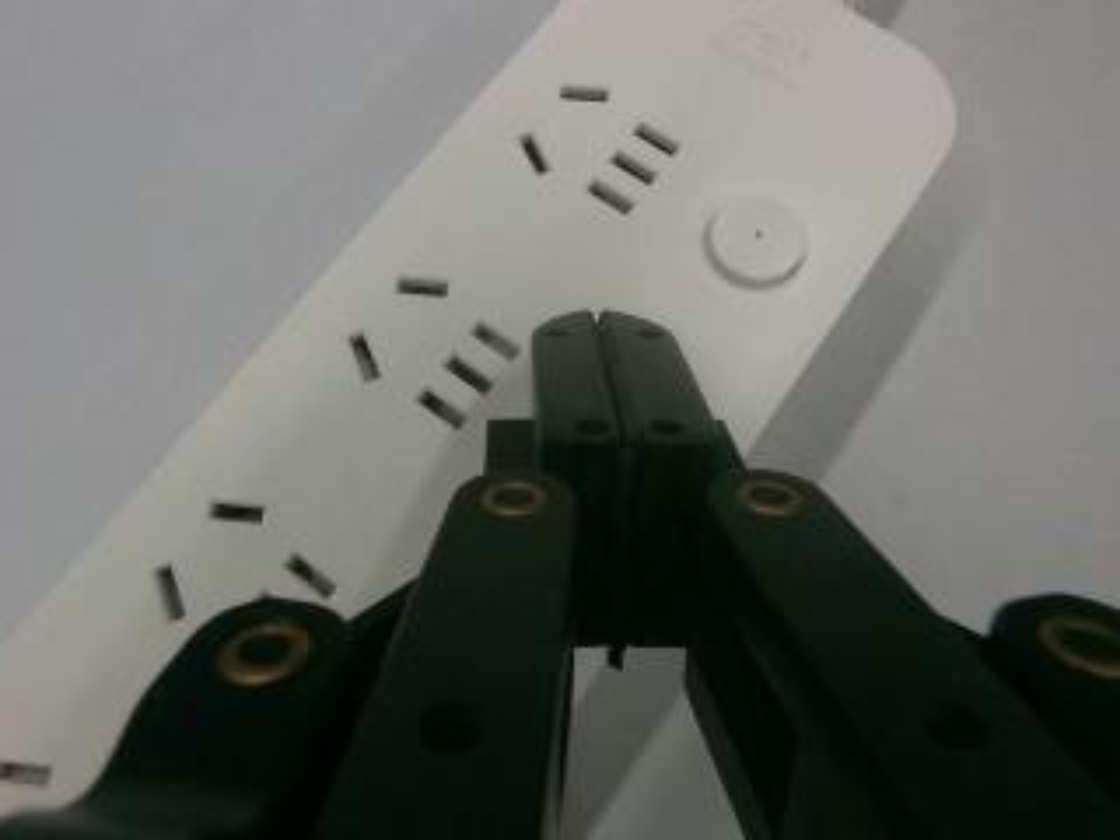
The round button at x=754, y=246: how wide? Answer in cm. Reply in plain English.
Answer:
It's about 1.5 cm across.
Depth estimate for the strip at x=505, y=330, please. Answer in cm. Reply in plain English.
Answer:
Somewhere near 11.4 cm.
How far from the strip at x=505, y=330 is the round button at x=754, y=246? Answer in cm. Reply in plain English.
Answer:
It's about 4.0 cm.
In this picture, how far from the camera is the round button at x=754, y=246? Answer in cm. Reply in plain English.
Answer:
Somewhere near 11.4 cm.
